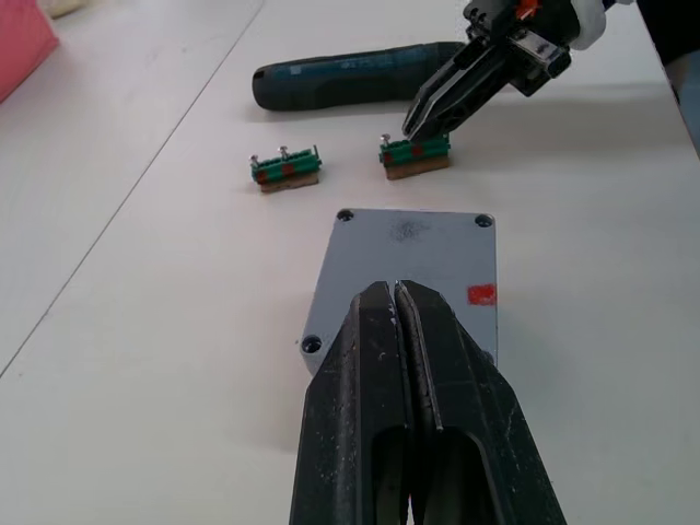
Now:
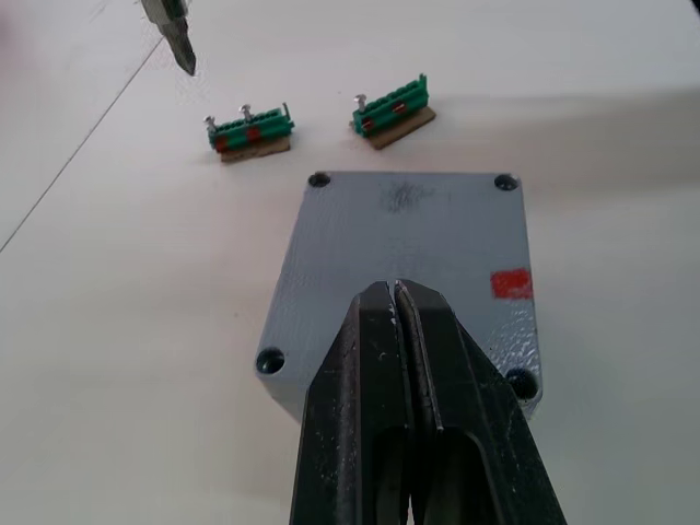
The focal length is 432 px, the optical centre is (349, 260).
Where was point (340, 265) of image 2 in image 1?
[360, 278]
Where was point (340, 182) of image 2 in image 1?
[361, 216]
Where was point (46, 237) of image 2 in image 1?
[119, 251]
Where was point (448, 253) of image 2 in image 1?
[438, 272]
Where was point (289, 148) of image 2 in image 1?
[317, 181]
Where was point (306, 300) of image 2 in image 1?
[335, 303]
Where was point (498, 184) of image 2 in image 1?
[478, 222]
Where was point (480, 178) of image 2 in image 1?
[465, 217]
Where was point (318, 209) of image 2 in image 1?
[344, 237]
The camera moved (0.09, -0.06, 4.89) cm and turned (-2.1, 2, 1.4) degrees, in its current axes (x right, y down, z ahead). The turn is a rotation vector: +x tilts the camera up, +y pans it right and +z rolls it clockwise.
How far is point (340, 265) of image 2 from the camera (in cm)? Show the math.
Match in image 1: (360, 278)
Lens distortion: small
With the camera's turn undone = (360, 278) rotated by (2.1, -2, -1.4) degrees = (345, 262)
Shift in x = 345 - 340 = 5 px, too small to triangulate
Depth ≈ 12.6 cm
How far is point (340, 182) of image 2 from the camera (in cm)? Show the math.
Match in image 1: (361, 216)
Lens distortion: small
With the camera's turn undone = (361, 216) rotated by (2.1, -2, -1.4) degrees = (345, 200)
Shift in y = 200 - 182 = 18 px
Pixels from centre = 200 - 260 = -60 px
Depth = (focal length × move down - pixels from centre × move ahead) / shift = (432 × (-0.06) - (-60) × 4.89) / 18 = (-25.92 - (-293.4)) / 18 = 267.48 / 18 = 14.9 cm
